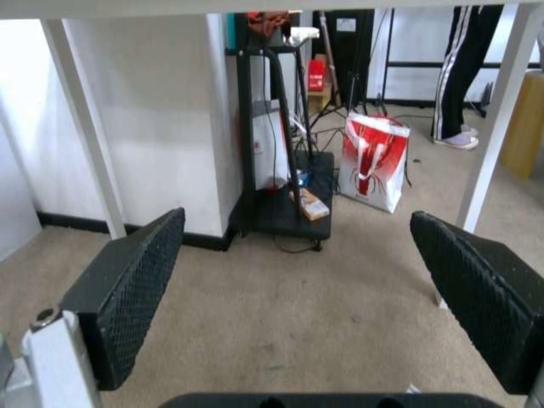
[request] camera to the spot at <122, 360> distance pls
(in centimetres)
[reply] 7.2
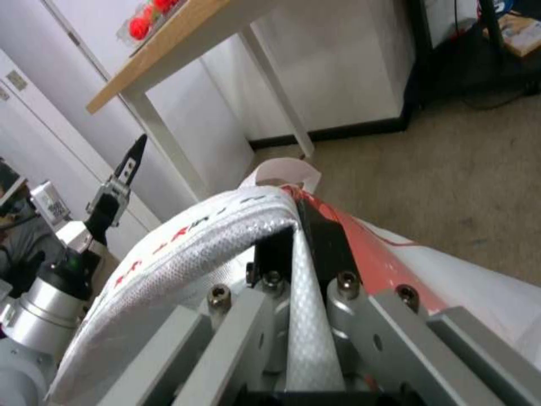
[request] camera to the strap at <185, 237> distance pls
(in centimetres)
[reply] 11.6
